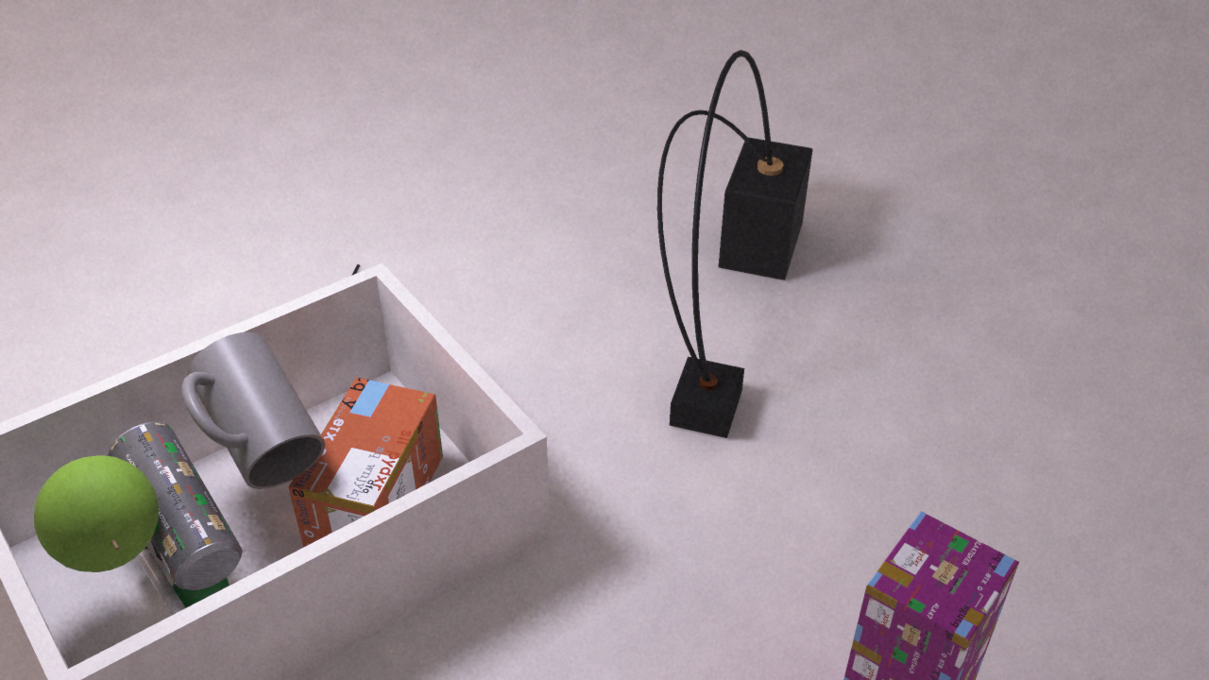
straight-line distance the can located at x=181, y=508 to the mug located at x=251, y=410 (centimeters) = 9
the point at x=979, y=172 to the point at x=1140, y=25 dist (centimeters) = 45
farthest of the mug located at x=251, y=410 and the point at x=1140, y=25 = point at x=1140, y=25
the box located at x=367, y=457 camera depth (centimeters) = 101
more distant: the point at x=992, y=89 or the point at x=358, y=535 = point at x=992, y=89
